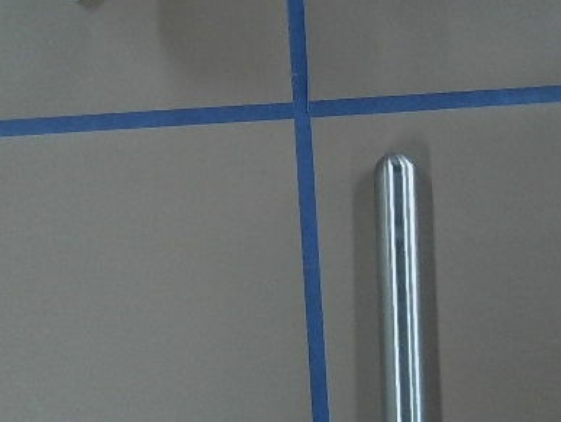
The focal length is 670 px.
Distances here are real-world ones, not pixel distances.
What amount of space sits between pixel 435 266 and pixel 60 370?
0.757ft

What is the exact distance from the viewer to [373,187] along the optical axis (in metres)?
0.398

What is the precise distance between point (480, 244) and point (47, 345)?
0.263 m

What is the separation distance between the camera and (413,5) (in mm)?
399

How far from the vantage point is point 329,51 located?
15.72 inches

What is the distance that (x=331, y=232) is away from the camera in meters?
0.398

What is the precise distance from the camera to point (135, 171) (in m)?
0.400

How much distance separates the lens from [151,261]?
39.9cm

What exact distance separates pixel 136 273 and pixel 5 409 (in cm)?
11.3

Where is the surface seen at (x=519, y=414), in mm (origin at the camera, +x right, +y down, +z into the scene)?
(142, 121, 395)

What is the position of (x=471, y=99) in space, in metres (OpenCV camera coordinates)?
(0.113, -0.066, 0.398)

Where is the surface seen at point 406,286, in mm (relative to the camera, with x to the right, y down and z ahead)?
(72, 43, 382)

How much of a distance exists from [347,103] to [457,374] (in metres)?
0.173

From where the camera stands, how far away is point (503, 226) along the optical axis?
1.301ft

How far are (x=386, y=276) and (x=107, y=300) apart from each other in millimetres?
164

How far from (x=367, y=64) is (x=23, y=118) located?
0.205 metres

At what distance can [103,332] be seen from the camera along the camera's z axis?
399 mm

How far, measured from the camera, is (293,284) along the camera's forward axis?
398 mm
